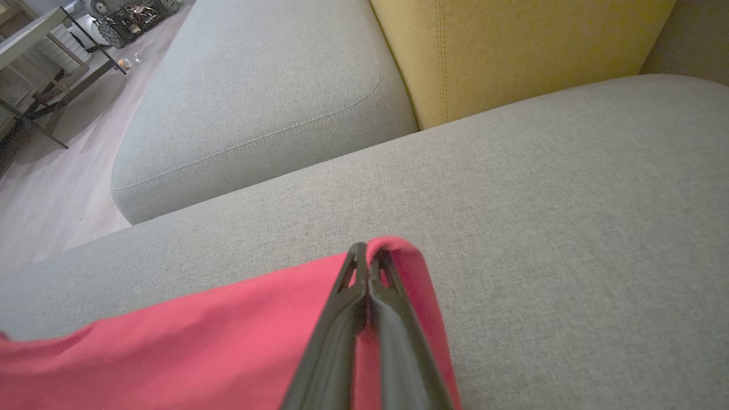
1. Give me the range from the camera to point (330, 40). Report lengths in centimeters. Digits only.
52.9
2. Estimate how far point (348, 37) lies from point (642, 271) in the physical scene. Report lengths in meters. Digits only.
0.572
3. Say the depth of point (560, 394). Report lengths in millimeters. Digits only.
161
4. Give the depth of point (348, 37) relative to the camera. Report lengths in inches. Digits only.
21.0
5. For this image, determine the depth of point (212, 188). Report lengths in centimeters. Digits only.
48.4
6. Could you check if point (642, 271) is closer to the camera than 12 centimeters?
No.
